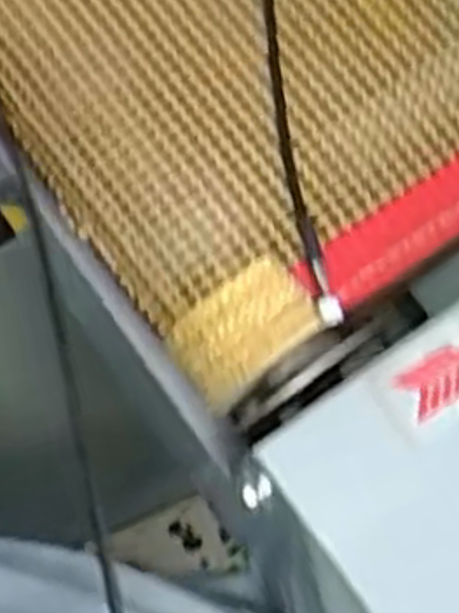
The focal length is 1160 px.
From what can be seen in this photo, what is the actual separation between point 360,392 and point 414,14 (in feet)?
0.45

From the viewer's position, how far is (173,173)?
38.3 cm

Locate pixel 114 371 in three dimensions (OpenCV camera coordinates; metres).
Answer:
(-0.100, 0.055, 1.003)

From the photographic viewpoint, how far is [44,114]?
39.2 cm

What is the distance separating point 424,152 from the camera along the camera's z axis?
0.39m

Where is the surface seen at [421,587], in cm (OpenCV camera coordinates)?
(5.5, 8.0, 34.8)

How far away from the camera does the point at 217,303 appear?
37.4 centimetres

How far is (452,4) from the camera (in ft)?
1.33

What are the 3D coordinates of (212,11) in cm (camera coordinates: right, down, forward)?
(-0.6, -10.2, 39.6)

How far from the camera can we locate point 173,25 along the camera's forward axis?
39.3 centimetres

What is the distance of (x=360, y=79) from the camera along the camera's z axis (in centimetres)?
39.6

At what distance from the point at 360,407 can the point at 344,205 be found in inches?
2.76

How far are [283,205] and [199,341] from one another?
52mm

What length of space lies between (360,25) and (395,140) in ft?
0.14

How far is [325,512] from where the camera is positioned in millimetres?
348

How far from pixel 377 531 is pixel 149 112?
0.15 metres

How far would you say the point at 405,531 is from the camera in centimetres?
35.0
